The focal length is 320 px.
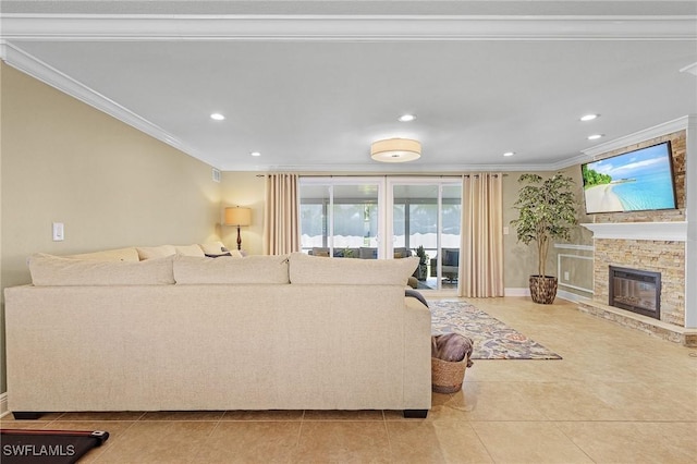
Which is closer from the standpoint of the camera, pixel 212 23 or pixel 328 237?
pixel 212 23

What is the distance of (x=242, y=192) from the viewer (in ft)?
19.3

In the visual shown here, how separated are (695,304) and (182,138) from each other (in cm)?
602

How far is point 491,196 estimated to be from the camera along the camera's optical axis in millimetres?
5664

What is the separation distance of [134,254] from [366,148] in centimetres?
307

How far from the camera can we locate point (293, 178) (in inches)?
228

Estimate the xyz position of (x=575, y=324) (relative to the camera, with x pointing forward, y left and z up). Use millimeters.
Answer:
(3971, -2791, -1131)

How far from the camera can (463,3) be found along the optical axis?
5.80 ft

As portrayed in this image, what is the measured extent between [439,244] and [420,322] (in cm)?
422

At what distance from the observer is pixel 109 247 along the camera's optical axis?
9.69 feet

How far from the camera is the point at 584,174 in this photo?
4621mm

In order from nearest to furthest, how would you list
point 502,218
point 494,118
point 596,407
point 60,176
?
point 596,407 → point 60,176 → point 494,118 → point 502,218

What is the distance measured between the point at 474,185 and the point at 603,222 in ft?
6.32

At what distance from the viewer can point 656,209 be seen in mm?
3637

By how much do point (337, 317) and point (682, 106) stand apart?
381cm

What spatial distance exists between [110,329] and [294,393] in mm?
1131

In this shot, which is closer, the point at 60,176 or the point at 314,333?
the point at 314,333

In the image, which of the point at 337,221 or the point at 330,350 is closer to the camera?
the point at 330,350

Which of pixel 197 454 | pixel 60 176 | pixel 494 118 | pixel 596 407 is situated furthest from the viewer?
pixel 494 118

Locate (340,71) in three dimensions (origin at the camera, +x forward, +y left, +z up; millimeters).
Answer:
(2352, 59, 1169)

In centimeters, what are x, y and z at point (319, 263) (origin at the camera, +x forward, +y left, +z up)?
(198, 18, -19)

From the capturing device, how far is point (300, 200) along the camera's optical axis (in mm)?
5879

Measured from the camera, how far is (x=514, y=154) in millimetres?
4887
